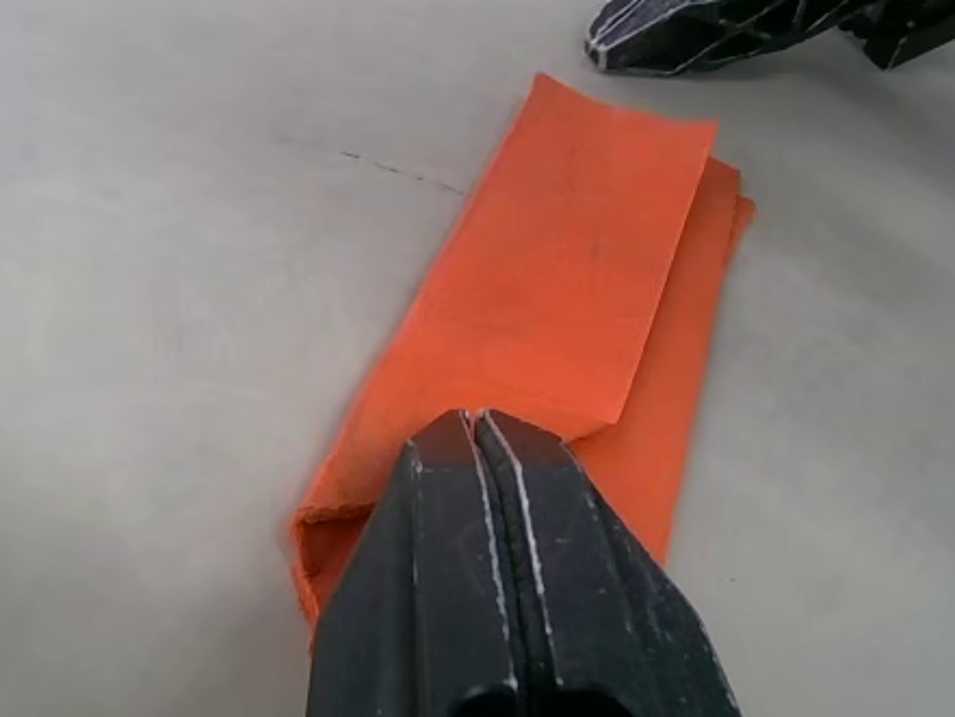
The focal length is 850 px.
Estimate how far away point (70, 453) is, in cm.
9.6
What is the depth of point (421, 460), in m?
0.09
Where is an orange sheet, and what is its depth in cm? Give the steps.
Location: (564, 308)
Edges: (392, 338), (692, 424)
Apparent size = √((692 − 392)² + (424 − 338)²) = 312 px
True size ≈ 4.2 cm
Depth = focal length × true size ÷ apparent size = 850 × 4.2 ÷ 312 = 11.4 cm
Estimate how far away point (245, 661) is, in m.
0.09
